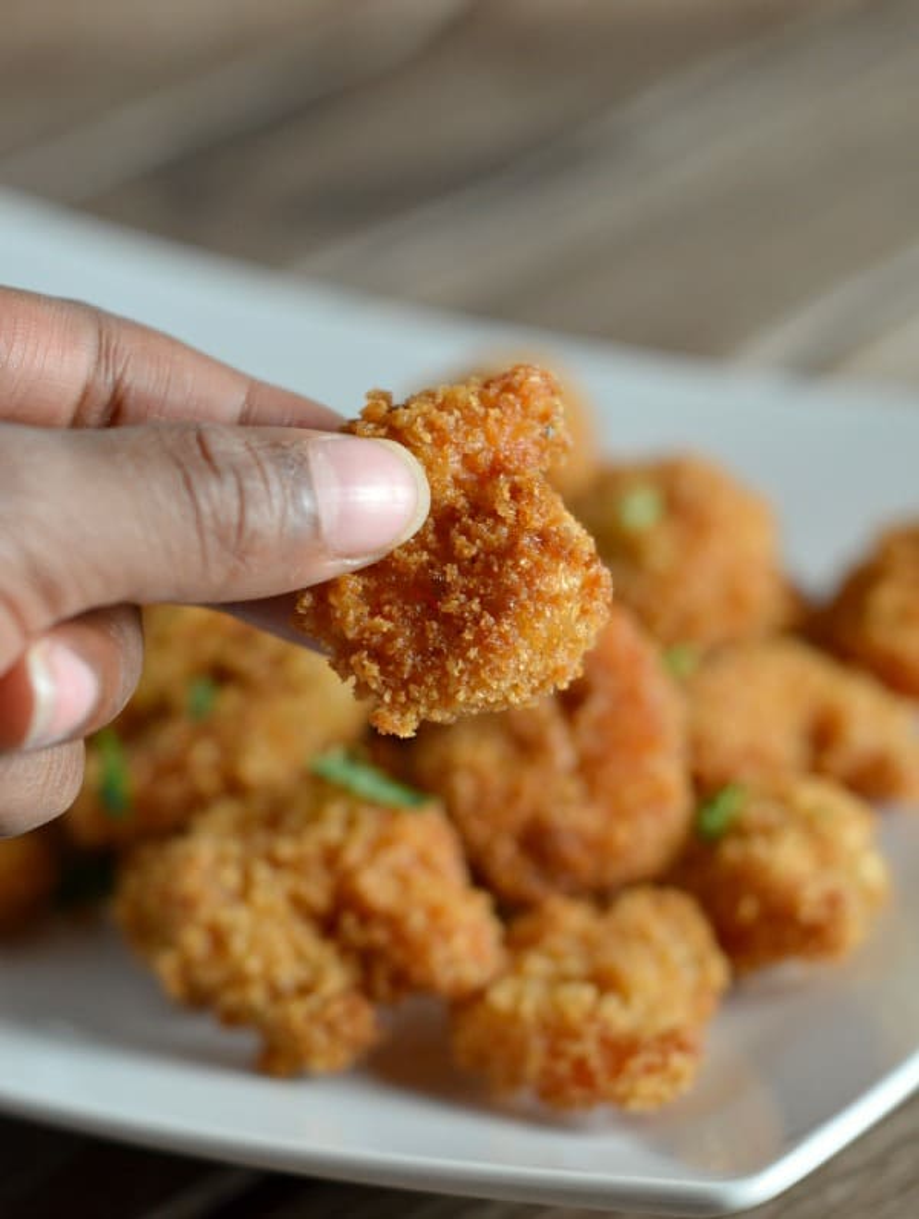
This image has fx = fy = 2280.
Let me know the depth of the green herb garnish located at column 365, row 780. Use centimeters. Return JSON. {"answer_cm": 31}
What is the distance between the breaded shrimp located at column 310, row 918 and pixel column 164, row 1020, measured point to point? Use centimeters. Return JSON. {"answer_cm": 3}
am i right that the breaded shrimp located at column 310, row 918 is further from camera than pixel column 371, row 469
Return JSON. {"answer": true}
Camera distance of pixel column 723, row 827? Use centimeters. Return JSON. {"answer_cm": 32}
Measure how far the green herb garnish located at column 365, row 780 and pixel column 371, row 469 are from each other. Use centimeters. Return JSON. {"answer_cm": 8}
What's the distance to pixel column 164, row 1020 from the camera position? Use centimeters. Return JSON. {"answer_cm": 31}
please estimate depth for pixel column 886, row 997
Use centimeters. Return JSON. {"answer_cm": 31}
